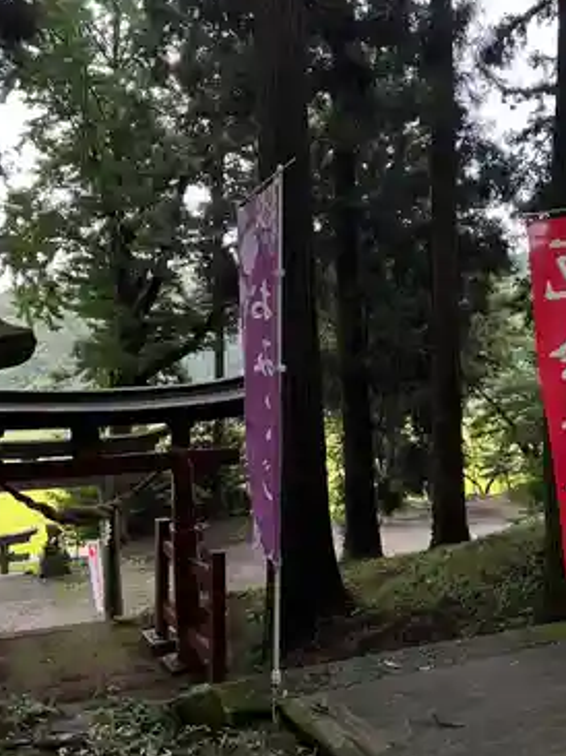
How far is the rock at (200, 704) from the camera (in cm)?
418.0
